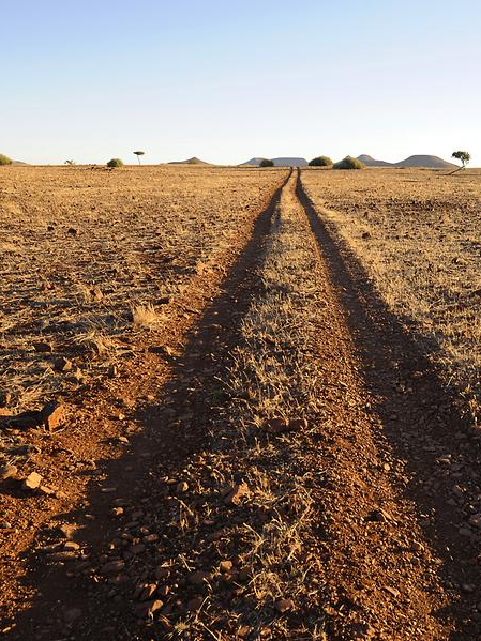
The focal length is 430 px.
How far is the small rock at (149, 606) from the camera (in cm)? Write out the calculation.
Edge pixels: (136, 611), (163, 602)
True size ≈ 22.0 cm
Apparent size = √((163 - 136)² + (611 - 602)²) = 28 px
Depth = focal length × true size / apparent size = 430 × 22.0 / 28 = 337.9 cm
